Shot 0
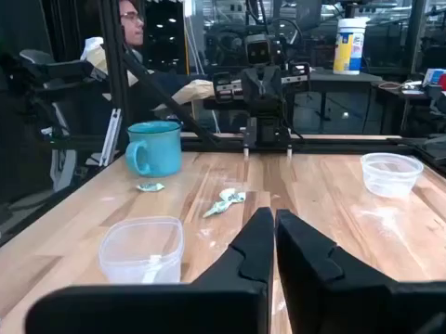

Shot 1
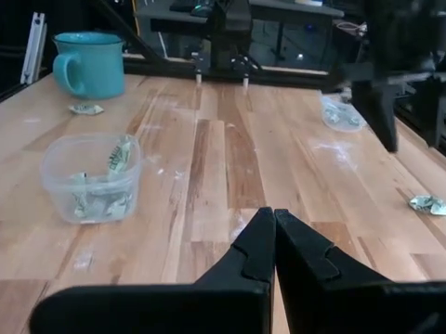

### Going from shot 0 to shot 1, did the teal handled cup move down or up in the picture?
Up.

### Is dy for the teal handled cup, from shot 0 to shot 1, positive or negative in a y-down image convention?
Negative.

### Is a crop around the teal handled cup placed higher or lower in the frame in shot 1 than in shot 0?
Higher.

